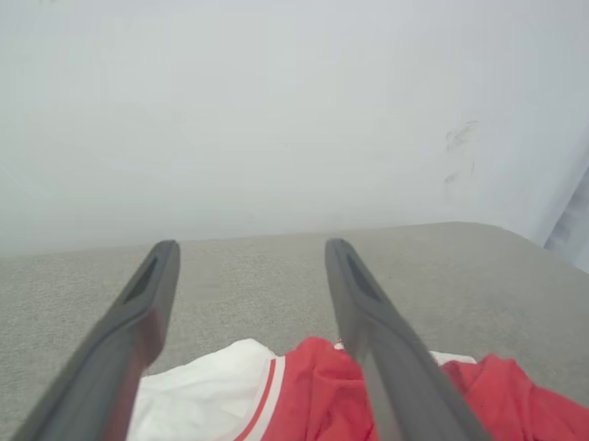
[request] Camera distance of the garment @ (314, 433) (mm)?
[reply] About 216 mm from the camera.
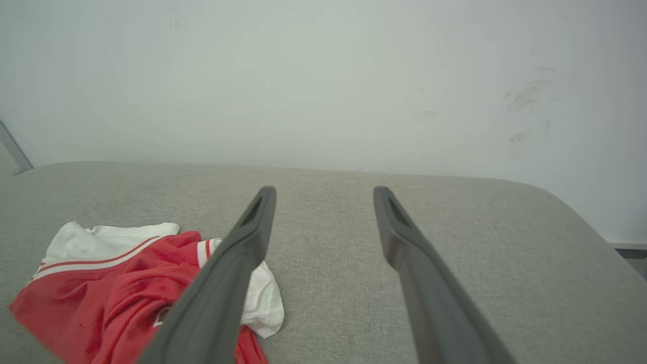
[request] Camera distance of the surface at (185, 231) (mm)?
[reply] About 290 mm from the camera.
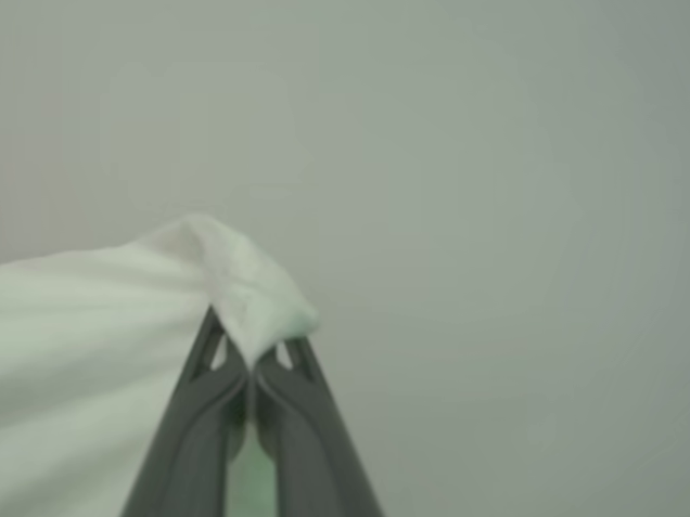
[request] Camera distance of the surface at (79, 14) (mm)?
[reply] About 240 mm from the camera.
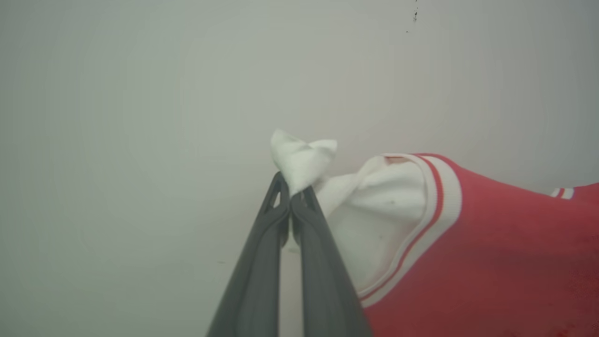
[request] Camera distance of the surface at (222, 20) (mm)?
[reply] About 217 mm from the camera.
